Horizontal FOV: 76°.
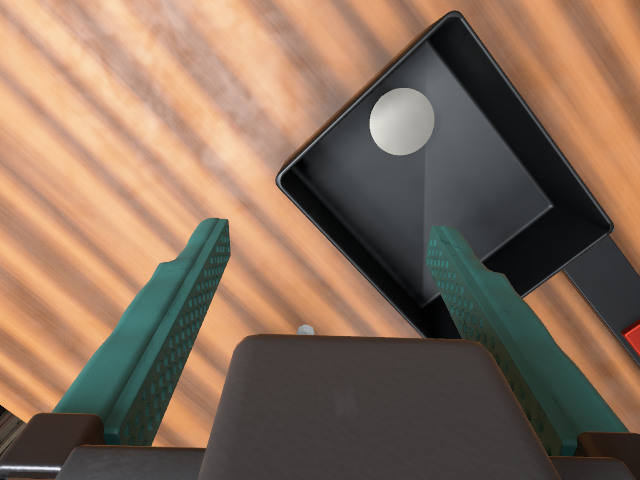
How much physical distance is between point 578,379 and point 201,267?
103mm

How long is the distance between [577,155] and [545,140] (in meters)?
0.12

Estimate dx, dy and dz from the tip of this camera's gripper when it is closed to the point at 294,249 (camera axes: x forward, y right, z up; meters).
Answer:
(0.266, -0.031, -0.010)

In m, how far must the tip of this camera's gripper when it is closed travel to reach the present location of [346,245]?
0.20

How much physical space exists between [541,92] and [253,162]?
11.08 inches

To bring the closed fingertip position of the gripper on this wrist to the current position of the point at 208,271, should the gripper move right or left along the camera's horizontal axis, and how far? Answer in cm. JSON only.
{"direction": "left", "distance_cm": 3.9}

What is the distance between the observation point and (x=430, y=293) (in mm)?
444

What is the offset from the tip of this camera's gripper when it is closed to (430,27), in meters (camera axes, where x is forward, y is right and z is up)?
(0.135, 0.078, 0.157)

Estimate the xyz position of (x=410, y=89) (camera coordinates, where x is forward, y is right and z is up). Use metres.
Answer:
(0.373, 0.082, 0.136)

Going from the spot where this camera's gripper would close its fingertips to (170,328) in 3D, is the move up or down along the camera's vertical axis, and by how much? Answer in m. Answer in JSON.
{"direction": "down", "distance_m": 0.021}

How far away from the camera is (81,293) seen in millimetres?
448

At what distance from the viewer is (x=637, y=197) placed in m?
0.42

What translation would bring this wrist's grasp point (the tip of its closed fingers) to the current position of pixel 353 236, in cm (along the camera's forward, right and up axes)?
(25.4, 3.1, 0.4)

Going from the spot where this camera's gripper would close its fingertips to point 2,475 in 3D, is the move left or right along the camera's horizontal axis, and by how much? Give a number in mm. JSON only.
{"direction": "left", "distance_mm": 54}

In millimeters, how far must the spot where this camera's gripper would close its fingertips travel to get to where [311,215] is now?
164

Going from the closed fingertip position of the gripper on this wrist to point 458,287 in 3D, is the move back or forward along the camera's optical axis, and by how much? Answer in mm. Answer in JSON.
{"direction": "back", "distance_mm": 37}

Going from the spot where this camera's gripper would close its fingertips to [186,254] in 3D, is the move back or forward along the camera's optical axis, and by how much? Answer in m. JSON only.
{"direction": "back", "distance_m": 0.034}

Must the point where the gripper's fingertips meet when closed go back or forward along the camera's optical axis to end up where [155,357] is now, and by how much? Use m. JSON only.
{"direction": "back", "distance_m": 0.077}

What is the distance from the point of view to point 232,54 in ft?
1.23

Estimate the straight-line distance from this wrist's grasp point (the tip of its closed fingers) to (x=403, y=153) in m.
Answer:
0.25
